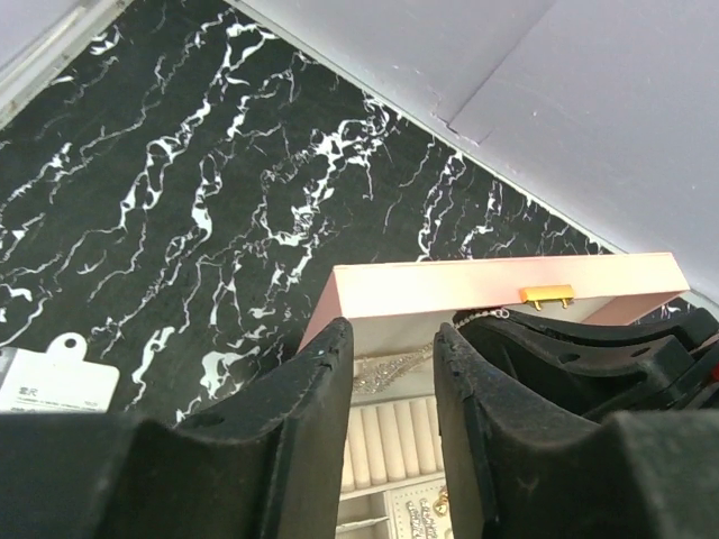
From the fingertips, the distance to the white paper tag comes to 35 centimetres.
